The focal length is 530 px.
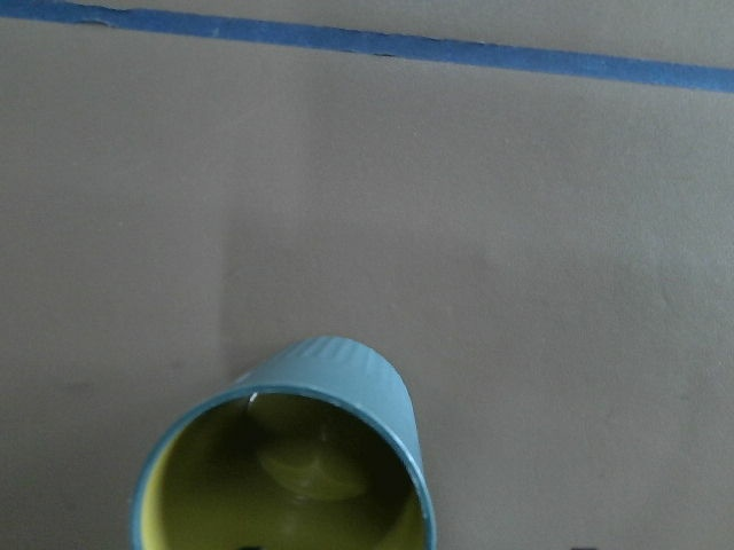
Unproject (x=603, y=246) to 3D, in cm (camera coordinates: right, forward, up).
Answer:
(10.3, 23.2, 1.2)

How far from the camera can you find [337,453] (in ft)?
0.76

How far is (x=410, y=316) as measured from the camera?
0.24 metres

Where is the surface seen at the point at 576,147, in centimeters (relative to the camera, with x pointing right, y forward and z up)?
(9.1, 23.1, 5.5)

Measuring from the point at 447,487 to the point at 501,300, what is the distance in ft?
0.29

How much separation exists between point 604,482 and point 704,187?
0.449 ft

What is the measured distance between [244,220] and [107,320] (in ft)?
0.26

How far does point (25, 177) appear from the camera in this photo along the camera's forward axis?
0.800 ft

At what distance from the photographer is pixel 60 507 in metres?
0.25

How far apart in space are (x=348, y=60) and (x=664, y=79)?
137 millimetres

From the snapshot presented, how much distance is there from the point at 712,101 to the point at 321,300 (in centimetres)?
19.1

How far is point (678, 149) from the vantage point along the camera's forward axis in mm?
229

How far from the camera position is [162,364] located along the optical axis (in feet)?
0.80

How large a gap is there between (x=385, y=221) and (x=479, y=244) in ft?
0.14

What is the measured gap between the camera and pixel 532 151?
23.2 cm

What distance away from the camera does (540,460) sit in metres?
0.24

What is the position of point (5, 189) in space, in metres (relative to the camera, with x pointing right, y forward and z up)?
(-0.168, 0.244, 0.039)

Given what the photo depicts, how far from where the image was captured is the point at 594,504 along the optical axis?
0.775ft
